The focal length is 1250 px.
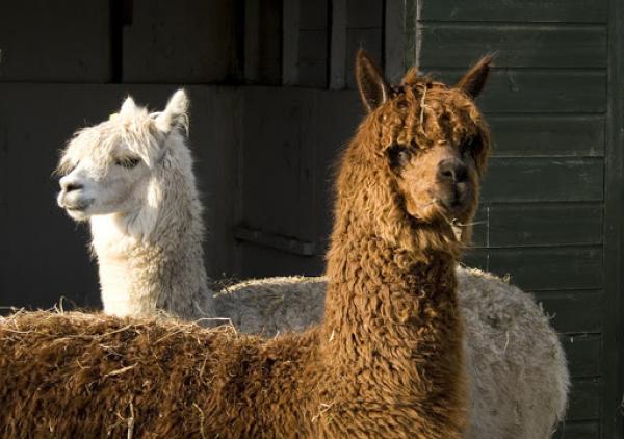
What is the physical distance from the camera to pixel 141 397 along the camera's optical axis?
386 cm

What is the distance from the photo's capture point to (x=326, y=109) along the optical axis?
1008cm

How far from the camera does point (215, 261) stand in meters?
11.6

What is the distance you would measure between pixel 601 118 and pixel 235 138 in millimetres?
5430

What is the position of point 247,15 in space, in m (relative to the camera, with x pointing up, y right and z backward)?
(1.88, -0.60, -11.50)

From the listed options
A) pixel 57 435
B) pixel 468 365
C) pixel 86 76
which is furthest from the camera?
pixel 86 76

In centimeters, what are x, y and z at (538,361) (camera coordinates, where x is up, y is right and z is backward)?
(-67, 107, -590)

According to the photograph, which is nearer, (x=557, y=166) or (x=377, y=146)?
(x=377, y=146)

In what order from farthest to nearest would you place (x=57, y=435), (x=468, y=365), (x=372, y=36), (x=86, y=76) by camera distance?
1. (x=86, y=76)
2. (x=372, y=36)
3. (x=468, y=365)
4. (x=57, y=435)

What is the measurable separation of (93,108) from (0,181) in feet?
3.36

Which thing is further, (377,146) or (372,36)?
(372,36)

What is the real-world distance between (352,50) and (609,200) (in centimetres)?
348

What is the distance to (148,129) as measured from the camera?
5891 mm

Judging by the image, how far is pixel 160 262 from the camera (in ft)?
18.8

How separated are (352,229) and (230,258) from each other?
25.3 feet

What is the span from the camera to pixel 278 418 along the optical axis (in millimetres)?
3863

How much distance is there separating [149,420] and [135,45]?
792 cm

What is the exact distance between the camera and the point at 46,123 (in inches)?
429

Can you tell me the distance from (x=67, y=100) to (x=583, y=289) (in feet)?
18.6

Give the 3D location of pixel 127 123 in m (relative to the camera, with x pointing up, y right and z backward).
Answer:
(0.46, -0.87, -5.90)

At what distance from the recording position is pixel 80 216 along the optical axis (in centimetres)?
569

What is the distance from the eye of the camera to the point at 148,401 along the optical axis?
3863 mm

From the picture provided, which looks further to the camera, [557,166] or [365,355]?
[557,166]
